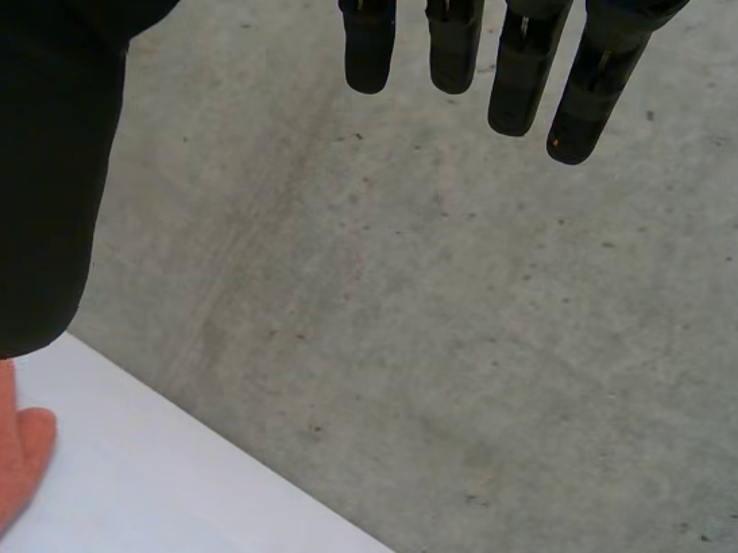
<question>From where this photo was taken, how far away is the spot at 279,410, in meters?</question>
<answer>0.680</answer>
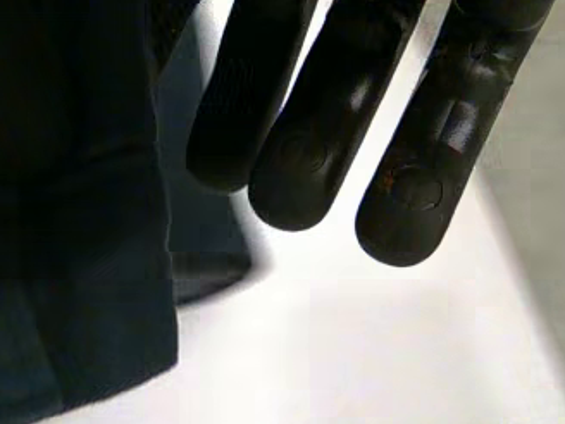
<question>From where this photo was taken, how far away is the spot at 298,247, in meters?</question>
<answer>0.351</answer>
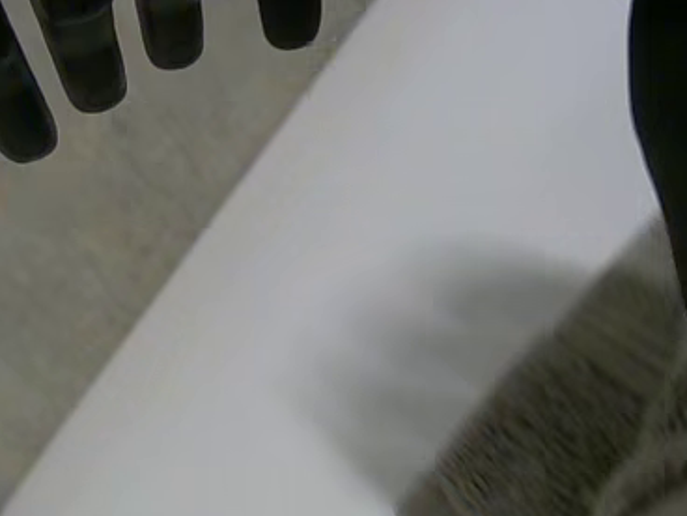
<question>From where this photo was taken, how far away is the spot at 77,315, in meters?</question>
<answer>0.578</answer>
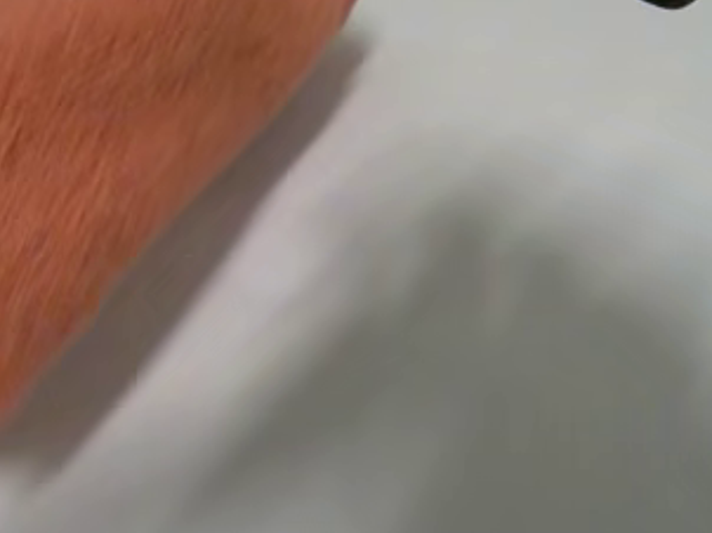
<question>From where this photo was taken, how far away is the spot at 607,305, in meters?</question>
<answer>0.213</answer>
